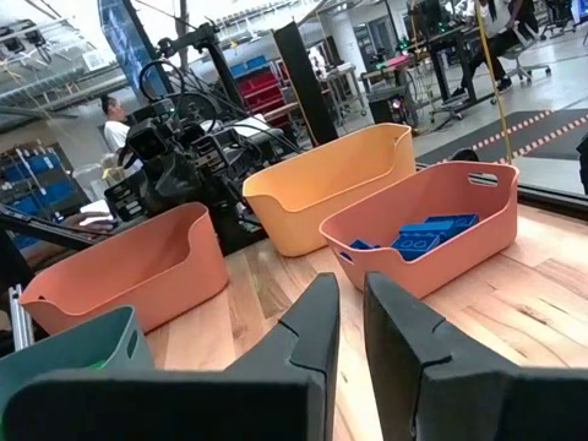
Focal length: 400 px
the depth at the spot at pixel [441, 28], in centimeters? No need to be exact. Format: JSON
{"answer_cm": 431}

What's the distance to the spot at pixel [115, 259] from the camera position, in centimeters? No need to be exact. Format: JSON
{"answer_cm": 72}

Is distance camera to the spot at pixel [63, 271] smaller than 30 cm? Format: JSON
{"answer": false}

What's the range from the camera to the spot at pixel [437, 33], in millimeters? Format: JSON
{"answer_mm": 4325}

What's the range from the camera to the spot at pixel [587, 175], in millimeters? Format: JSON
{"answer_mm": 2136}

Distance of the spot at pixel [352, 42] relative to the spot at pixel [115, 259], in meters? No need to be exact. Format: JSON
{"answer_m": 4.60}

